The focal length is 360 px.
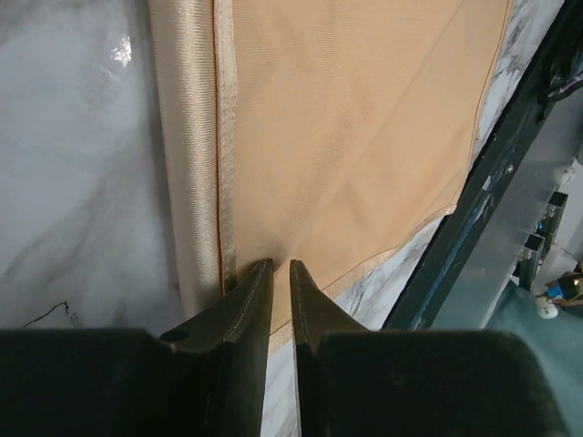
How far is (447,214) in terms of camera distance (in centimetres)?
31.7

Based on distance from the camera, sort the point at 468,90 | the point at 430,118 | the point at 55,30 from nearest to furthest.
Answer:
the point at 55,30 → the point at 430,118 → the point at 468,90

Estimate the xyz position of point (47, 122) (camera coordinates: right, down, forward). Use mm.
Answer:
(-55, -23, 79)

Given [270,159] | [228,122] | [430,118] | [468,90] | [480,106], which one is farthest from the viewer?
[480,106]

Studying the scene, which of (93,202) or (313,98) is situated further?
(313,98)

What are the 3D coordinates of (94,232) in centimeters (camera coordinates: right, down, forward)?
(-5.4, 0.3, 9.6)

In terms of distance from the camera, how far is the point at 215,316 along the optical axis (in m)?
0.09

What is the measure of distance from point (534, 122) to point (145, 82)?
1.462 ft

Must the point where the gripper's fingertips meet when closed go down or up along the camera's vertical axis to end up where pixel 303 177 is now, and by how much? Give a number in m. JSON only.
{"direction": "up", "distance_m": 0.037}

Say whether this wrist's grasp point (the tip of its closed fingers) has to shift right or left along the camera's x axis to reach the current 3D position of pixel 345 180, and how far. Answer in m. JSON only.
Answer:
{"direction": "right", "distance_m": 0.030}

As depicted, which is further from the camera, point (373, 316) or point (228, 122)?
point (373, 316)

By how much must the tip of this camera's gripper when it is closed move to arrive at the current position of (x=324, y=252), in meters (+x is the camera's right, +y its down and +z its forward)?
(0.022, -0.004, 0.029)

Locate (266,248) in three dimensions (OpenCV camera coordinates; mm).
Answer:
(-11, 11, 144)

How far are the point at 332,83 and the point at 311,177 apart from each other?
0.122 ft

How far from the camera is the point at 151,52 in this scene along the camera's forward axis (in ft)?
0.29

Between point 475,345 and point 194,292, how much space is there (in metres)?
0.10

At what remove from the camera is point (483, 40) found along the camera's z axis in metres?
0.22

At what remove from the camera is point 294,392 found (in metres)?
0.23

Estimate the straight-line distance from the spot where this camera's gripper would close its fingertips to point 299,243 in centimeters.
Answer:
1.6

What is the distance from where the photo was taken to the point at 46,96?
77mm

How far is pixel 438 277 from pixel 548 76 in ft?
0.76

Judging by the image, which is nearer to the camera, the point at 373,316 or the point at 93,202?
the point at 93,202

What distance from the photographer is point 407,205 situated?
0.23 m

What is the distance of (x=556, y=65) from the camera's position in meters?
0.35

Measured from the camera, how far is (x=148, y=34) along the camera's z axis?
87 millimetres

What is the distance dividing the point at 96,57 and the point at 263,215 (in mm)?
73

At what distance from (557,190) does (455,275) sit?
0.57 meters
